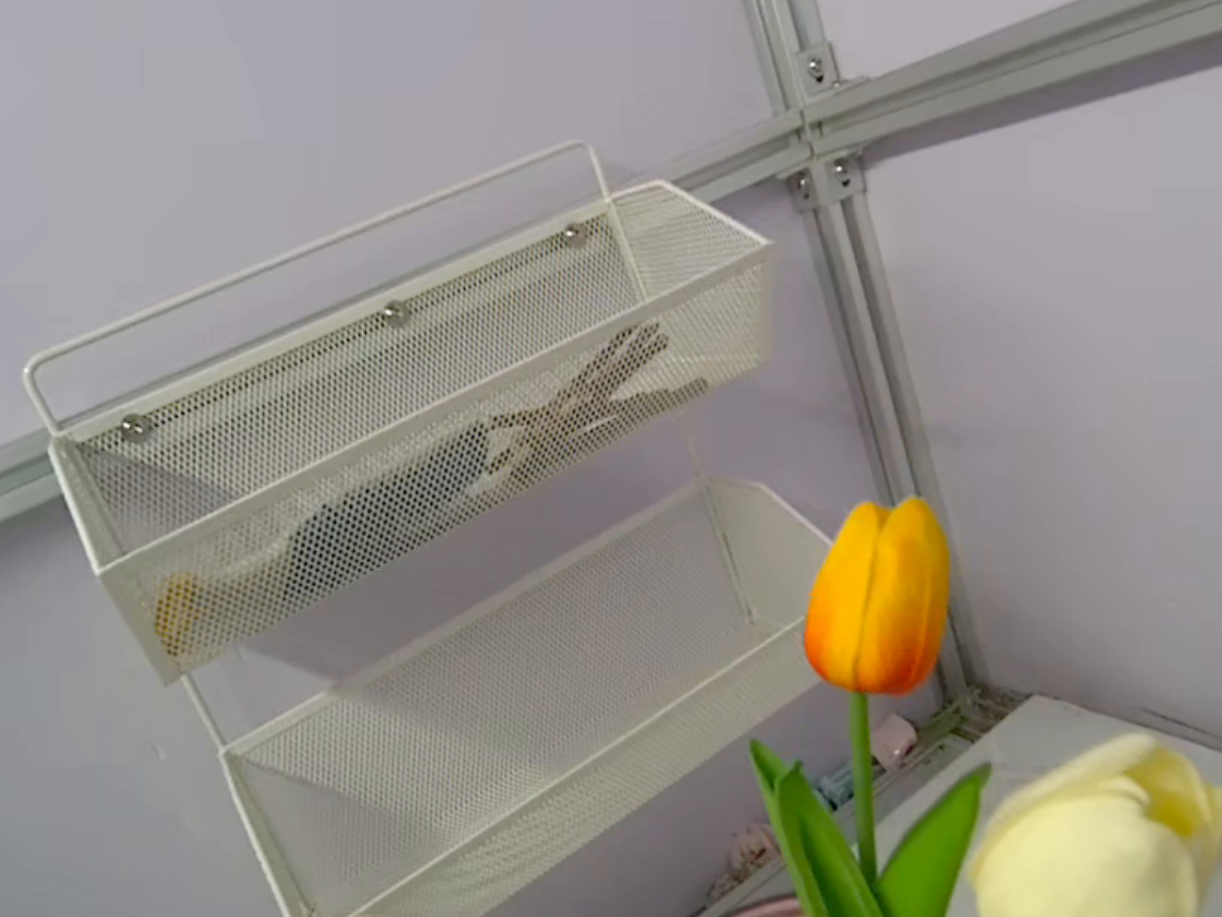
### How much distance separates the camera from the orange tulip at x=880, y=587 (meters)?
About 0.23 m

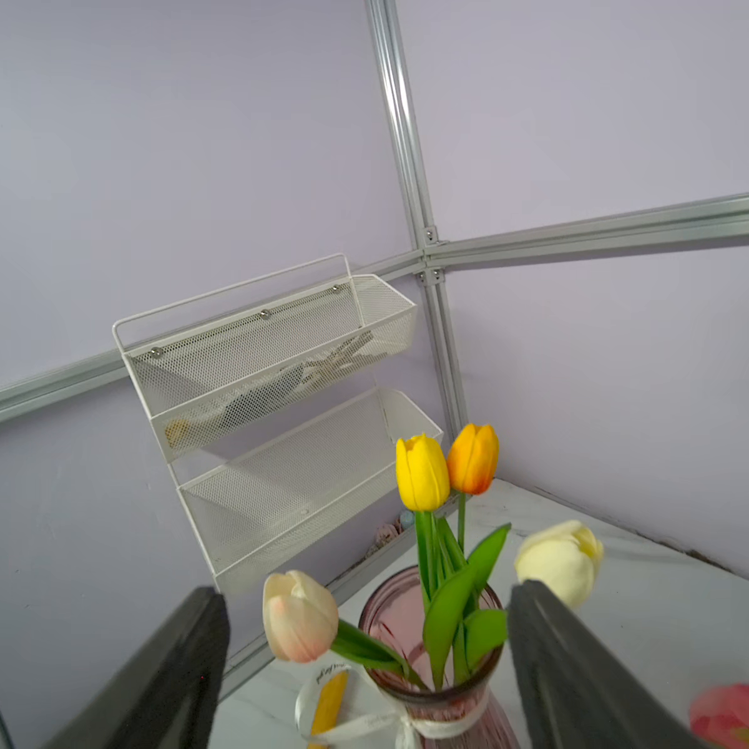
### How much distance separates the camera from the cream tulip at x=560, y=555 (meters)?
About 0.20 m

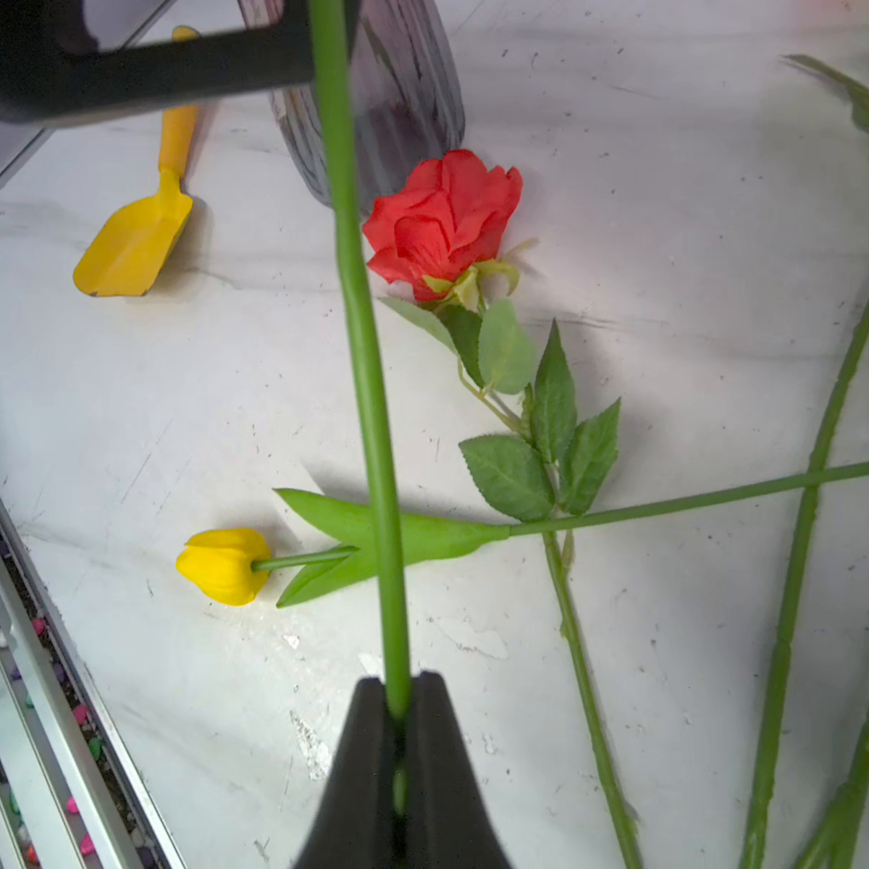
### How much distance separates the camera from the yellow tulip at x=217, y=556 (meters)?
About 0.23 m

